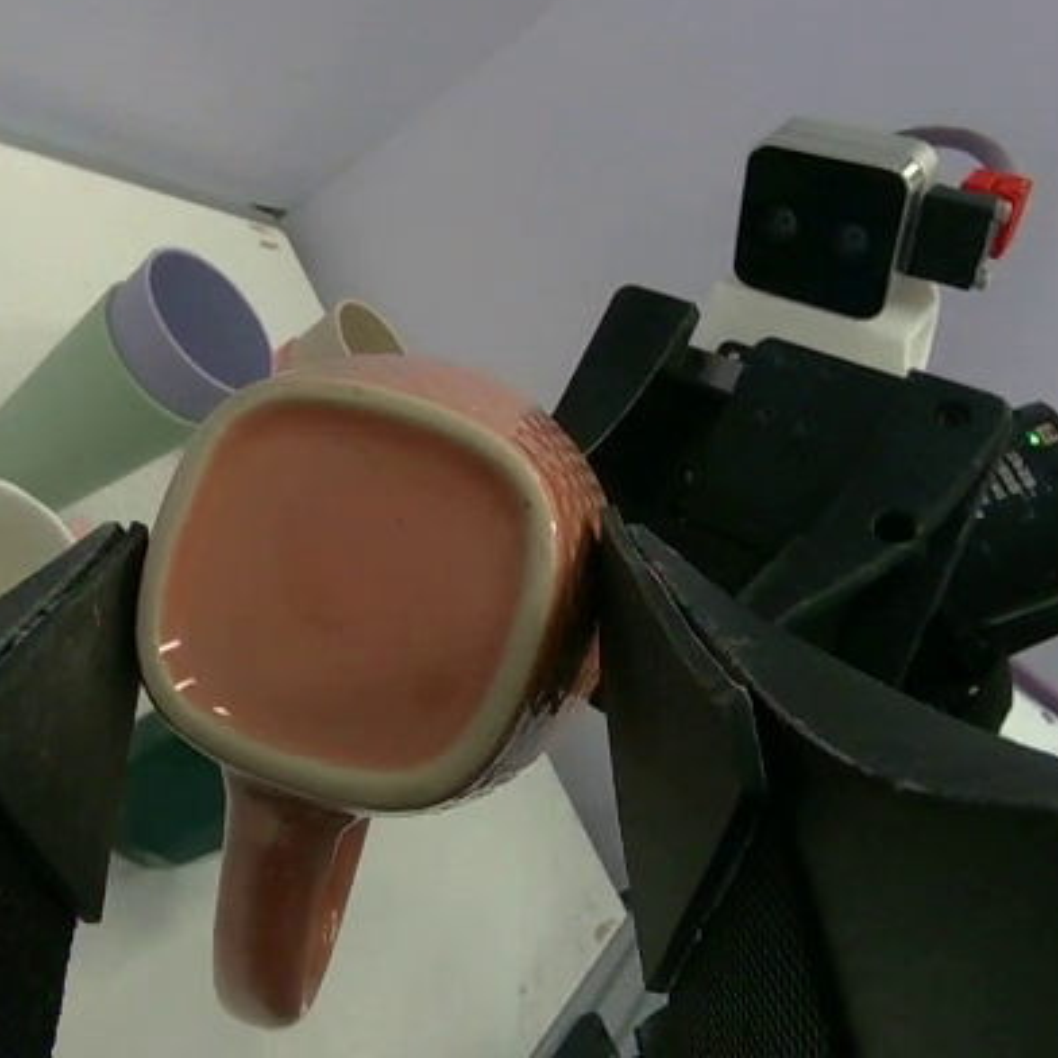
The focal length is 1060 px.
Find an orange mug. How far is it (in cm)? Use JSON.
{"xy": [368, 597], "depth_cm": 12.6}
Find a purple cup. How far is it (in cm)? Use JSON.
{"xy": [176, 290], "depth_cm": 53.8}
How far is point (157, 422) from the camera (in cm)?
50.9
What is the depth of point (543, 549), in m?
0.125
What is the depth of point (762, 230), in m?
0.271
